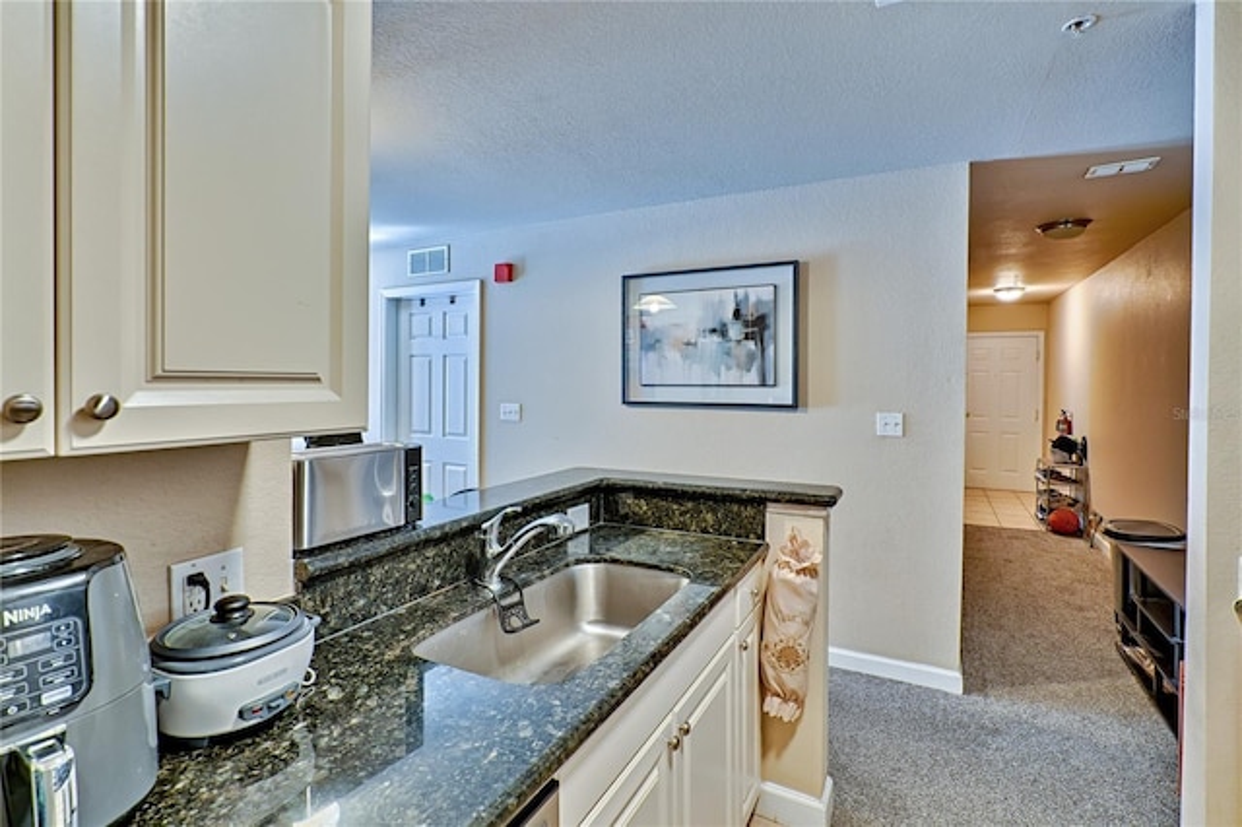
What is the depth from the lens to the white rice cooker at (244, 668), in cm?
83.9
